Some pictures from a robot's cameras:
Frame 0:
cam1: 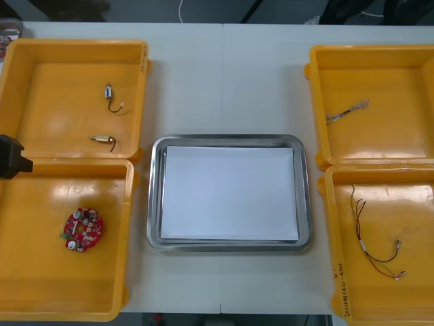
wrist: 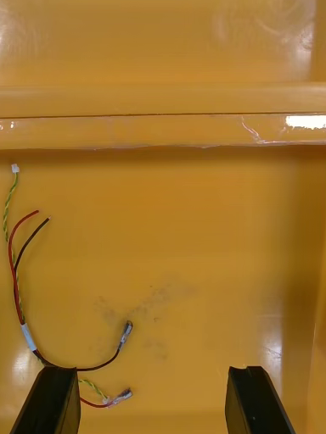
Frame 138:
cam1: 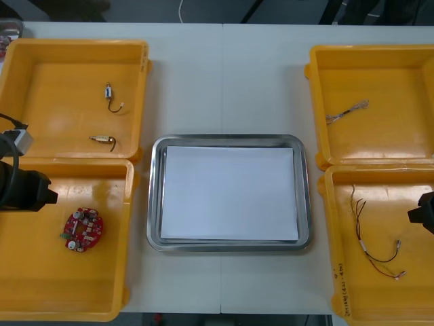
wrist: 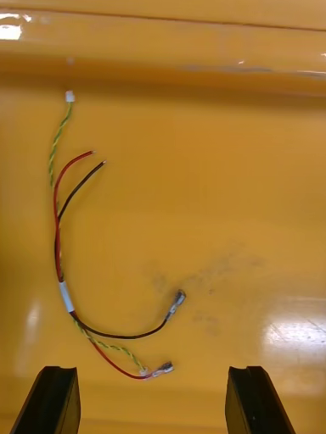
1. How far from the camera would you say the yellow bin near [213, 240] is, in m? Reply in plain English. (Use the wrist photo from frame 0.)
About 0.255 m from the camera.
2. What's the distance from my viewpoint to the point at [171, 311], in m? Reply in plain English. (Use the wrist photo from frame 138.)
0.237 m, roughly.
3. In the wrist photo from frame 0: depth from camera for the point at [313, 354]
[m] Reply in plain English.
Close to 0.282 m.
